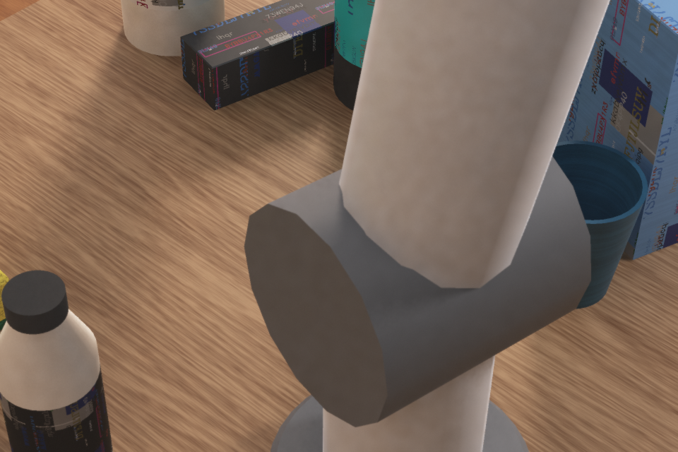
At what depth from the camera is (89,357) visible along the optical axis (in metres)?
0.701

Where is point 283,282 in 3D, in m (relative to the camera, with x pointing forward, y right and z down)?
(0.623, -0.024, 0.025)

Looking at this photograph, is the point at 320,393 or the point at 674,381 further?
the point at 674,381

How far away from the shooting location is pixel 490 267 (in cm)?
58.4

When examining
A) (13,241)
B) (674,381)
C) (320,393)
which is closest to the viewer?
(320,393)

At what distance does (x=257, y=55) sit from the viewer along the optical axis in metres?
0.995

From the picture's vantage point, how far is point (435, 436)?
66.1cm

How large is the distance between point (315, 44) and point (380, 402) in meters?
0.476

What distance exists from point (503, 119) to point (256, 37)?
1.708 feet

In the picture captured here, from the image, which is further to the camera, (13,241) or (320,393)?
(13,241)

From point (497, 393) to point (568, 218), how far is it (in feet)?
0.748

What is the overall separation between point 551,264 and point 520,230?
40 millimetres

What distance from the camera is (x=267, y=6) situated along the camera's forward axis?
1.031 meters

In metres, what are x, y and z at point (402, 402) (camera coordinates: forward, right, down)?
(0.601, 0.026, 0.074)

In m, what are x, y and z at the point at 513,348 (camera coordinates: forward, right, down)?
(0.845, 0.103, 0.072)

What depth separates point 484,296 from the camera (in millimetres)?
594

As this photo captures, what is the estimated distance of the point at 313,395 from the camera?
0.646 meters

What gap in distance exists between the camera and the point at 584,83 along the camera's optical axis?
2.908ft

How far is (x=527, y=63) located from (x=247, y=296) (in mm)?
417

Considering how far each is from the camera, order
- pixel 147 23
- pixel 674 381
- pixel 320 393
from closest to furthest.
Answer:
pixel 320 393
pixel 674 381
pixel 147 23

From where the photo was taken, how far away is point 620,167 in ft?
2.797

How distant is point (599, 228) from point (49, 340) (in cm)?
31.6

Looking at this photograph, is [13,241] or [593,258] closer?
[593,258]
